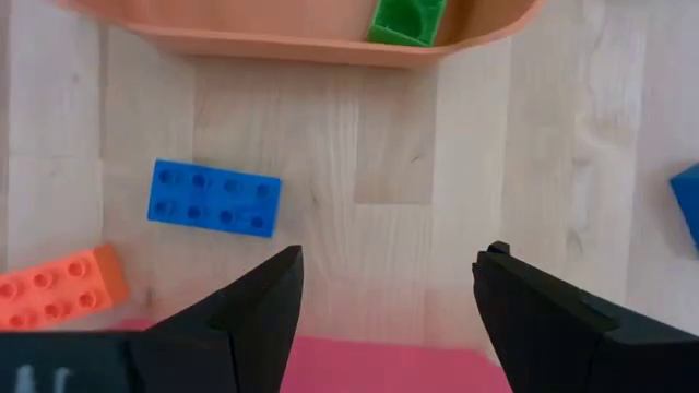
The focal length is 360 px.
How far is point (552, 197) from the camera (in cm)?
22.4
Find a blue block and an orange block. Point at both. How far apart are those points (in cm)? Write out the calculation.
Blue block: at (214, 199), depth ≈ 17.9 cm
Orange block: at (55, 286), depth ≈ 17.2 cm
Difference across the image ≈ 8.8 cm
Depth difference = 17.9 − 17.2 = 0.7 cm
Straight-line distance = √(difference across the image² + depth difference²) = √(8.8² + 0.7²) = 8.8 cm
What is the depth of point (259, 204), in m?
0.18
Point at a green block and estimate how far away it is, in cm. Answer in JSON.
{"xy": [406, 20], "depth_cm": 18.2}
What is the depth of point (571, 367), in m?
0.06
